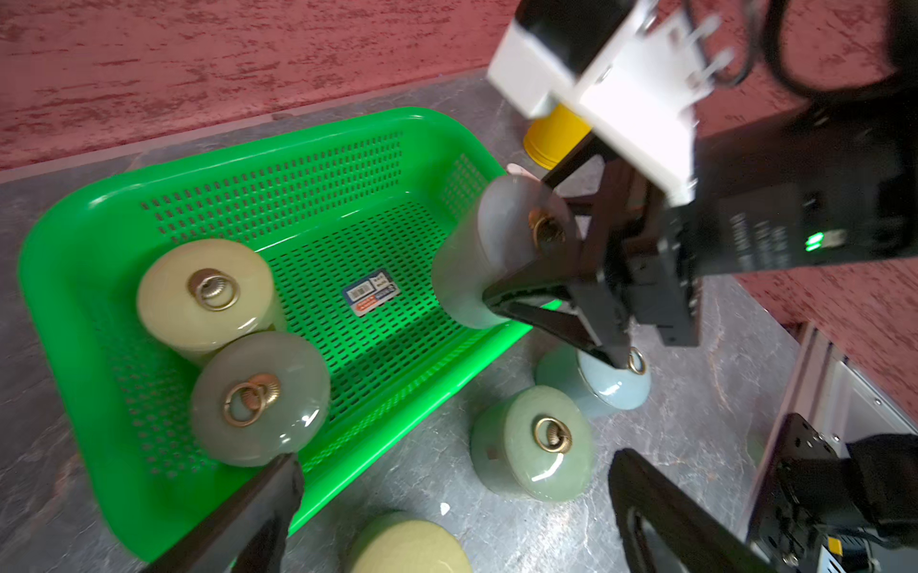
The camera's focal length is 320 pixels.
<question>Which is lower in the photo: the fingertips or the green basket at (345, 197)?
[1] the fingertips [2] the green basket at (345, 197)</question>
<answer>[1]</answer>
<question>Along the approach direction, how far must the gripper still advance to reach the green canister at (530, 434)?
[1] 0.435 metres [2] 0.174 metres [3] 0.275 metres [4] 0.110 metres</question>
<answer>[4]</answer>
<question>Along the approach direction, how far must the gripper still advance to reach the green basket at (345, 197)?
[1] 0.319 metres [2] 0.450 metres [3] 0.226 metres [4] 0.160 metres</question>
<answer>[1]</answer>
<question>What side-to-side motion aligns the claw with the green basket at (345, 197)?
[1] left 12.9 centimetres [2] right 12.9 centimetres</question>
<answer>[1]</answer>
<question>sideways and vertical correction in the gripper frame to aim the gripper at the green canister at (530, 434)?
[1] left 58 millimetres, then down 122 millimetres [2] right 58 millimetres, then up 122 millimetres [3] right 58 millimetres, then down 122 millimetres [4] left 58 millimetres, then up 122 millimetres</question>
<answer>[3]</answer>
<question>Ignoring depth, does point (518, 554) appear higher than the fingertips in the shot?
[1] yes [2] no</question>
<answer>[2]</answer>
